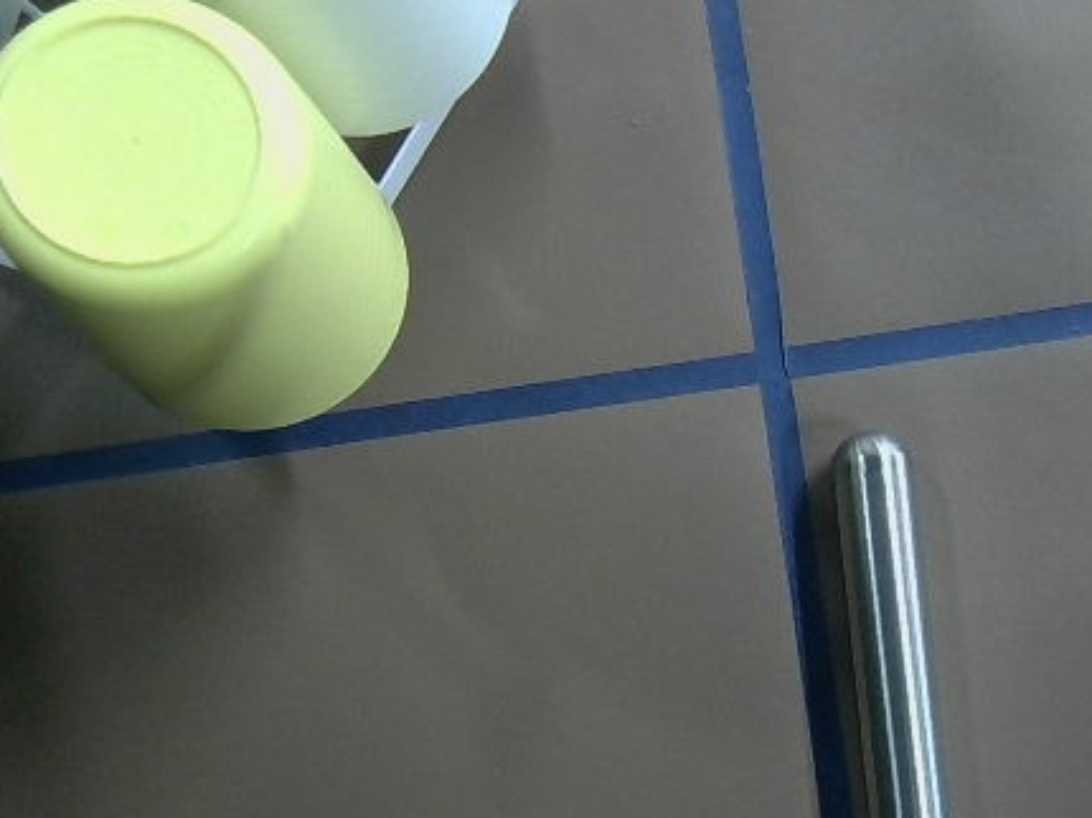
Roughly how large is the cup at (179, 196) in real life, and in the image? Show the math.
Physical span ≈ 9.5 cm
Opposite edges: (22, 30), (357, 385)
Span in the image = √((357 - 22)² + (385 - 30)²) = 488 px
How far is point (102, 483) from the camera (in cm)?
35.8
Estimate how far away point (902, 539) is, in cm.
34.6
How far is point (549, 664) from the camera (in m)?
0.359
